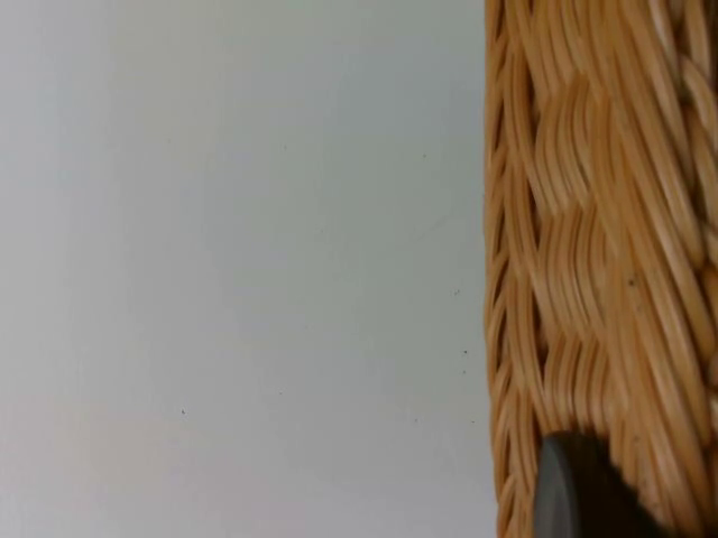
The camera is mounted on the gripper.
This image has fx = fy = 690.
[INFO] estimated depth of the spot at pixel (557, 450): 109 mm
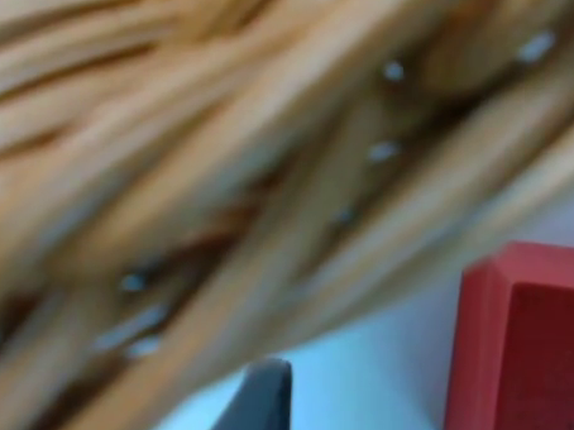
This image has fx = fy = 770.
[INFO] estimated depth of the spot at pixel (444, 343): 171 mm
